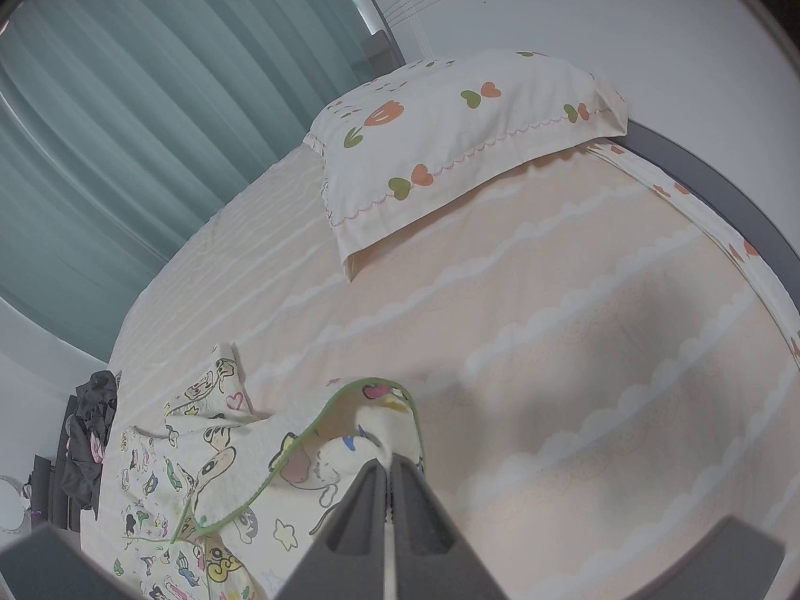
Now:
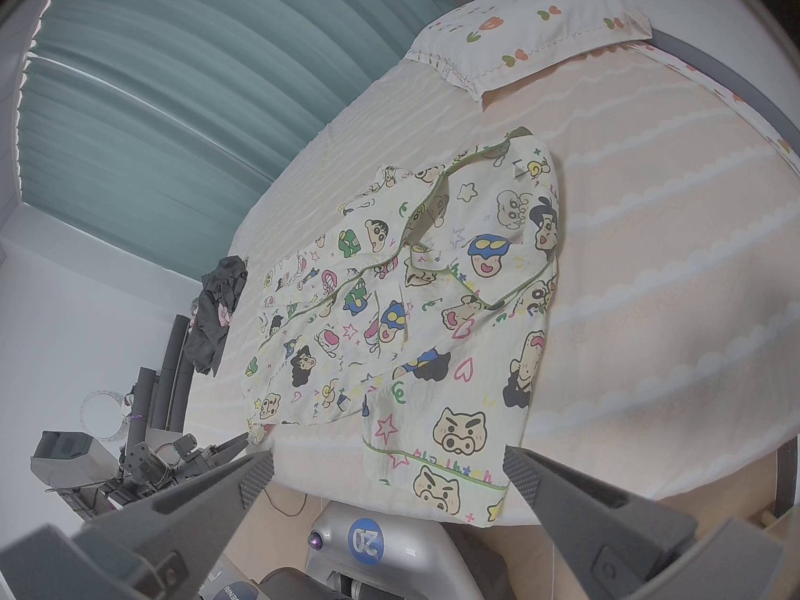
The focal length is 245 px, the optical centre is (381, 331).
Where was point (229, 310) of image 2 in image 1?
[101, 443]
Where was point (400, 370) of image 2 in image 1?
out of view
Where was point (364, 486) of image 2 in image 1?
out of view
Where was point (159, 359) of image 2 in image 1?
[53, 445]
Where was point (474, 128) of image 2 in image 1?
[330, 322]
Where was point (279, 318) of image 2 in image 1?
[132, 519]
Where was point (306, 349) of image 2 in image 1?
[158, 589]
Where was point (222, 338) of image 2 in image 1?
[96, 479]
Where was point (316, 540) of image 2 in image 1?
out of view
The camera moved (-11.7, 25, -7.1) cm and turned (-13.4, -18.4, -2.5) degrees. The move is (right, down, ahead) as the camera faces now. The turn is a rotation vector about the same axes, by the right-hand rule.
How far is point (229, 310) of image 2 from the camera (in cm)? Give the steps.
Match in image 1: (101, 443)
Lens distortion: too large to triangulate
Depth by eye ≈ 83.4 cm
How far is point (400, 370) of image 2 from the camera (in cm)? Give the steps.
Match in image 1: out of view, so can't triangulate
Depth by eye ≈ 23.3 cm
